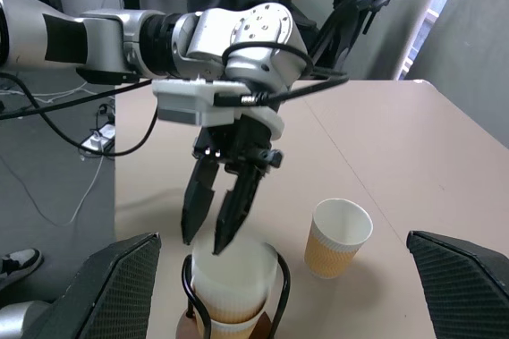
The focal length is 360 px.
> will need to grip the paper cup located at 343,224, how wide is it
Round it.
Approximately 6 centimetres
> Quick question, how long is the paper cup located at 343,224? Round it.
Approximately 10 centimetres
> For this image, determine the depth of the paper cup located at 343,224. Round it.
Approximately 43 centimetres
